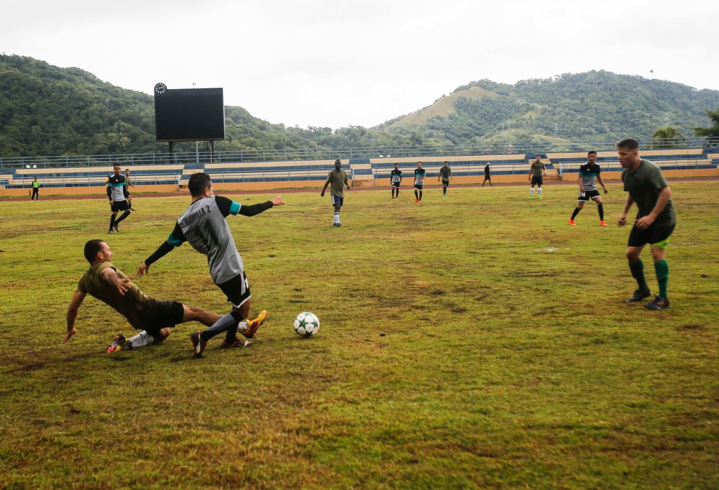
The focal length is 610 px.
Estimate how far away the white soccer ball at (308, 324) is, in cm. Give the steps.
Opposite edges: (293, 324), (320, 324)
Real span ~ 26.6 cm
Span in the image = 320 - 293 = 27 px
Distance = focal length * real span / span in the image = 610 * 26.6 / 27 = 601.0 cm
